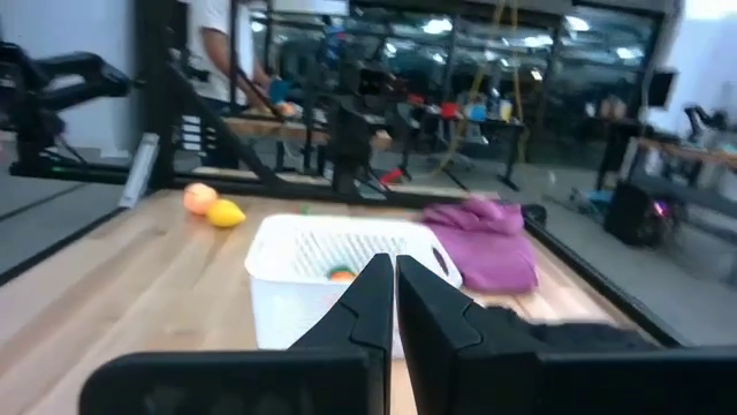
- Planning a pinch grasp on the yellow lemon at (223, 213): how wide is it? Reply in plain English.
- 0.05 m, roughly.
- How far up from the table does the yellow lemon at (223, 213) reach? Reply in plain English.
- It's 0.04 m tall.
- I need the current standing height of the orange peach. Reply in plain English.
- Its top is 0.04 m up.
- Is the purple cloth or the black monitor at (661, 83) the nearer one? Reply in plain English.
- That would be the purple cloth.
